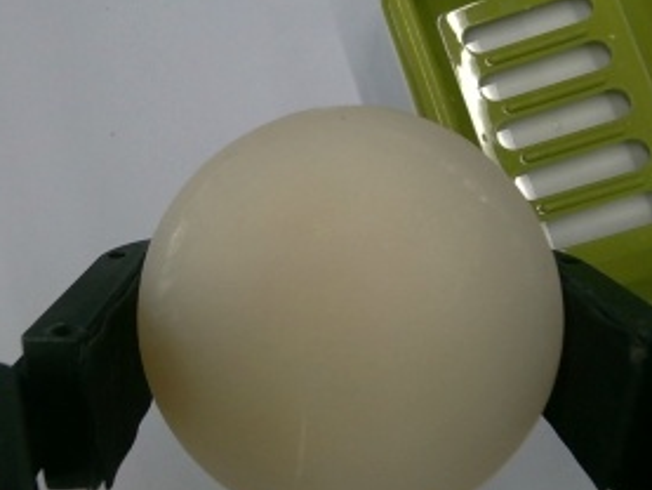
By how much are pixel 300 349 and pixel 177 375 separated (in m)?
0.02

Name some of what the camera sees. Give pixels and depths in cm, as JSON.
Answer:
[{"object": "cream round soap bar", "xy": [351, 305], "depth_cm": 7.0}, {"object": "green dish", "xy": [610, 102], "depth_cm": 17.3}]

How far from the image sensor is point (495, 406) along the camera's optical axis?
75 mm

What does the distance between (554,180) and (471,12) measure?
62 millimetres

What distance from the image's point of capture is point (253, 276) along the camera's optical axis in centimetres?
7.0

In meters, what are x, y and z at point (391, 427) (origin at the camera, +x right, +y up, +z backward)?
(0.009, -0.025, -0.073)

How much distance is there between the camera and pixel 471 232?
2.76 inches

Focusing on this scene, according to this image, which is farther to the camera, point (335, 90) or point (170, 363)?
point (335, 90)

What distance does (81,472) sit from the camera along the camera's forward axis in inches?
2.61

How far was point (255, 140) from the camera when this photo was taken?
0.07m

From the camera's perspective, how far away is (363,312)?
0.231 ft

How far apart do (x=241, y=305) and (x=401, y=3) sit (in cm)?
11.7

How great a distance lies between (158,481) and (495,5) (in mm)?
199

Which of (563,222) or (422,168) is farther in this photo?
(563,222)

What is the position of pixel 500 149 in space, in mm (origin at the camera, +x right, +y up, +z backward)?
(56, 31, -172)

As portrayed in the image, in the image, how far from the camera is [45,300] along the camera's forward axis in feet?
0.61

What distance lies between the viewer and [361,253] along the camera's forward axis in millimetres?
69

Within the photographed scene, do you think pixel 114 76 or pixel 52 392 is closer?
pixel 52 392
